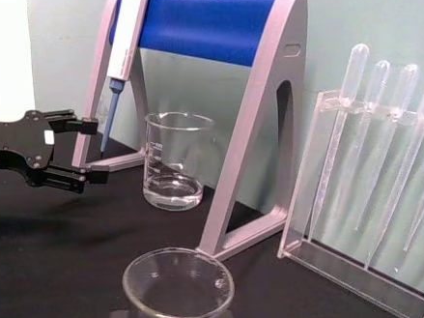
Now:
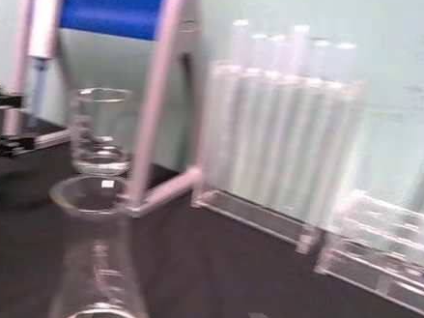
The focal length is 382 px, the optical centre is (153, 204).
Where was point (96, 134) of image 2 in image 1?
[169, 162]
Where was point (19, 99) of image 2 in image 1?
[93, 125]
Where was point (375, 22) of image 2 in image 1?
out of view
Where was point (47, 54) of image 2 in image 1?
[126, 75]
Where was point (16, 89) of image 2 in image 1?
[91, 113]
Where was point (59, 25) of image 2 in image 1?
[142, 45]
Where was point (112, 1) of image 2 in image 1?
[203, 20]
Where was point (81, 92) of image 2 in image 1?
[158, 116]
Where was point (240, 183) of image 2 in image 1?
[335, 233]
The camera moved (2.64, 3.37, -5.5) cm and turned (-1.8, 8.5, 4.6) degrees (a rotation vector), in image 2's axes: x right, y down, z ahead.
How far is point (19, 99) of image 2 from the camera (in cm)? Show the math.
In image 1: (93, 125)
Lens distortion: small
Corrected for the turn = (93, 125) rotated by (1.8, -8.5, -4.6) degrees = (25, 117)
Shift in y = 117 - 99 = 18 px
Pixels from centre = 117 - 204 = -87 px
Depth = (focal length * move down - pixels from centre * move ahead) / shift = (382 * 3.37 - (-87) * (-5.5)) / 18 = (1287.34 - 478.5) / 18 = 808.84 / 18 = 44.9 cm
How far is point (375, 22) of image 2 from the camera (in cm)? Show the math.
In image 1: out of view, so can't triangulate
Estimated depth ~ 37.3 cm
